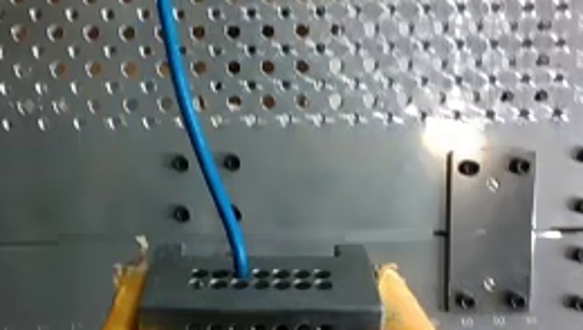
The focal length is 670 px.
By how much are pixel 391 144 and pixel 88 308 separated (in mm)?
206

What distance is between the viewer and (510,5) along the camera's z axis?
1.321 ft

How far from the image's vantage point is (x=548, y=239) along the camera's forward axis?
42.1cm

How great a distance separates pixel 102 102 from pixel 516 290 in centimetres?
27.2

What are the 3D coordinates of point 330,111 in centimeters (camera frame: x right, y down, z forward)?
(2.3, -3.1, 39.9)

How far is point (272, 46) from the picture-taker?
1.286ft

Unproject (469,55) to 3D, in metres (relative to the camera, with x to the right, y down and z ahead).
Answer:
(0.103, -0.063, 0.404)

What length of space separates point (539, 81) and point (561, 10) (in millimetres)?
42

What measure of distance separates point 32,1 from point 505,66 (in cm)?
27.3

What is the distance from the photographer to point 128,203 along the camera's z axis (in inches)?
15.48

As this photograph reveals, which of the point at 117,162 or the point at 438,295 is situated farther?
the point at 438,295

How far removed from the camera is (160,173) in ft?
1.290

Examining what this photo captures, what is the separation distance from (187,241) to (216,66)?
0.105 meters

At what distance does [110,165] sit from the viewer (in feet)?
1.279

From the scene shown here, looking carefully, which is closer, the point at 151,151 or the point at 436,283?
the point at 151,151

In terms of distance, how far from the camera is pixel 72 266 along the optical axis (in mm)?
394

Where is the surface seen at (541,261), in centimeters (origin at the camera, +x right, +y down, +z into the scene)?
(15.2, 5.9, 42.2)

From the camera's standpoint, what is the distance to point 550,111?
41.2 centimetres

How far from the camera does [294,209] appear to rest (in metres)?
0.404

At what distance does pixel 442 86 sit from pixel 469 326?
148 millimetres

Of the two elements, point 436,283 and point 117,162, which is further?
point 436,283
